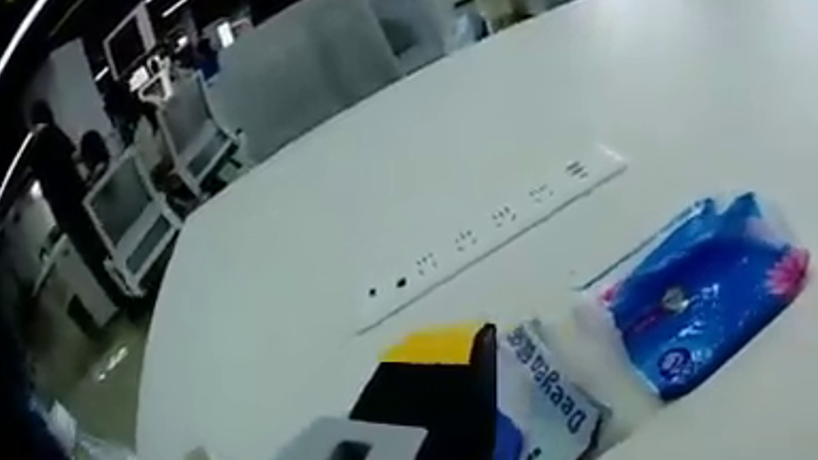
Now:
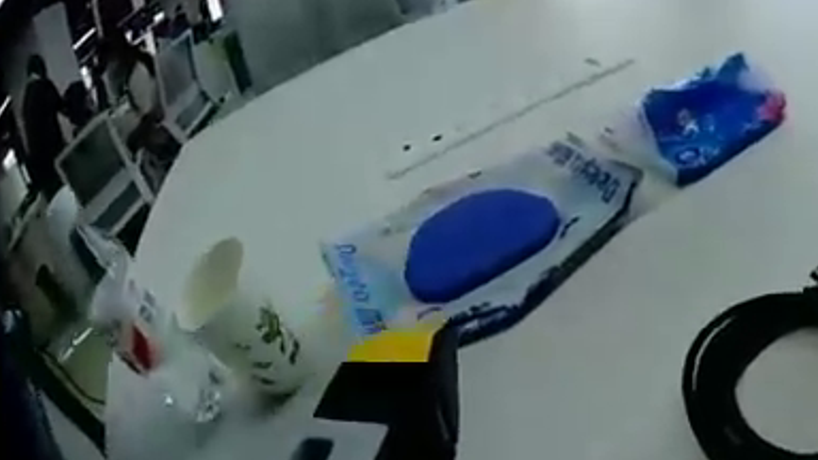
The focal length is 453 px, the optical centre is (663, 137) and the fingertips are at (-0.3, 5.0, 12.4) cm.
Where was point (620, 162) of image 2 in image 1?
[586, 386]
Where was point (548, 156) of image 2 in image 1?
[511, 345]
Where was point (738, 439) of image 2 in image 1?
out of view
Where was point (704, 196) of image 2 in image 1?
[692, 418]
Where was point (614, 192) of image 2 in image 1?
[580, 423]
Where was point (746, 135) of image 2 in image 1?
[751, 321]
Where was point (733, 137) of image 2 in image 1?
[735, 327]
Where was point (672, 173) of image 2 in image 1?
[652, 390]
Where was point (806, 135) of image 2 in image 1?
out of view
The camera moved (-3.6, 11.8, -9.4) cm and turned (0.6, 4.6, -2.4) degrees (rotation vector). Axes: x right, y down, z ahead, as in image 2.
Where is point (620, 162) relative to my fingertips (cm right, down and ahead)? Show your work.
In image 1: (586, 386)
Lens distortion: too large to triangulate
Depth ~ 30.0 cm
Right of the camera = (x - centre x) * depth / focal length = (620 - 663) * 30.0 / 453 = -2.8 cm
Down from the camera = (y - centre y) * depth / focal length = (162 - 137) * 30.0 / 453 = 1.7 cm
From the fingertips = (right, down, depth) - fingertips = (-2.8, 1.7, 30.0) - (-0.3, 5.0, 12.4) = (-2.5, -3.3, 17.6) cm
Is that point where the fingertips would close? no
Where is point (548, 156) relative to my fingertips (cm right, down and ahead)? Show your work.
In image 1: (511, 345)
Lens distortion: too large to triangulate
Depth ~ 34.2 cm
Right of the camera ~ -8.9 cm
Down from the camera ~ 1.4 cm
From the fingertips = (right, down, depth) - fingertips = (-8.9, 1.4, 34.2) - (-0.3, 5.0, 12.4) = (-8.6, -3.6, 21.8) cm
Is that point where the fingertips would close? no
